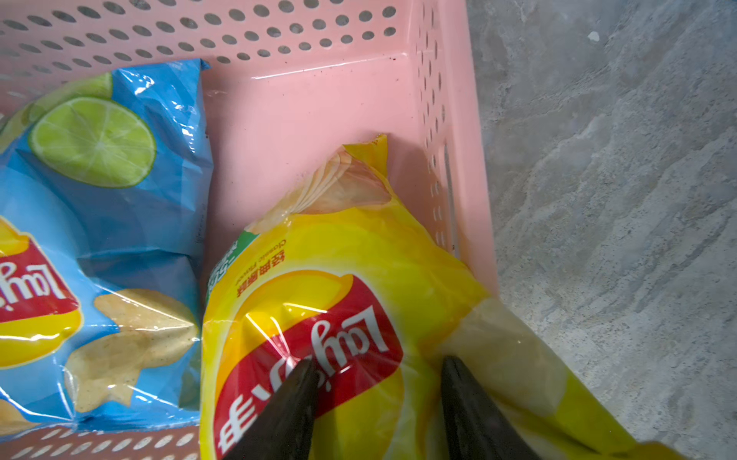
- Give the along-axis distance from the fingertip plane to the yellow bag at column 359, row 259.
- Approx. 1.0 cm
- Estimate the vertical offset, in the gripper's frame, from the end-effector axis to the yellow bag at column 359, row 259.
- Up 4.1 cm
- How far is the yellow bag at column 359, row 259 displaced sideways from the gripper fingers?
- Left 0.6 cm
